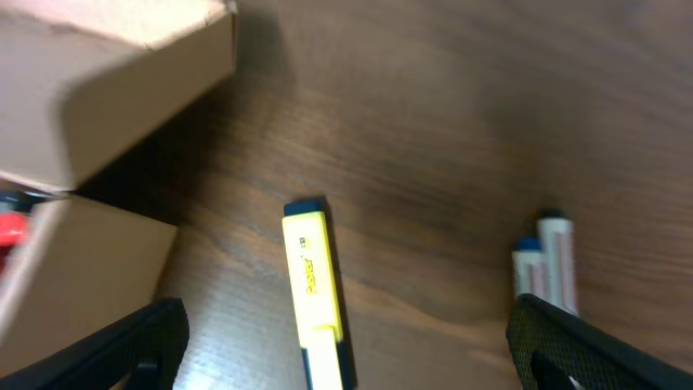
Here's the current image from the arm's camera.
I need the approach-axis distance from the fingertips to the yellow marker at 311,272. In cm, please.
~9.8 centimeters.
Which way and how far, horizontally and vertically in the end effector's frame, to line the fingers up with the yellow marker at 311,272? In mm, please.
Left 19 millimeters, down 58 millimeters.
